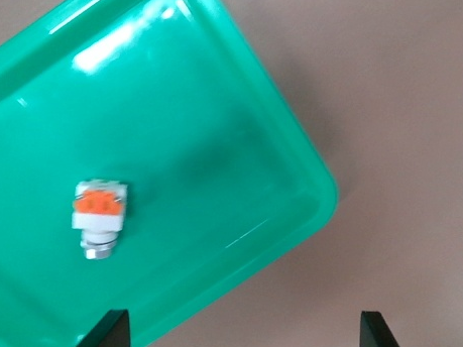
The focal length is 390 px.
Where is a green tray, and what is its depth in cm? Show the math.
Location: (137, 86)
Edge pixels: (6, 42), (188, 316)
Apparent span = √((188 - 6)² + (316 - 42)²) = 329 px
Physical span ≈ 26.3 cm
Distance = focal length · physical span / apparent span = 390 · 26.3 / 329 = 31.2 cm
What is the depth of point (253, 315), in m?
0.410
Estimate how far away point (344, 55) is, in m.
0.341
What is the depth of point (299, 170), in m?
0.362
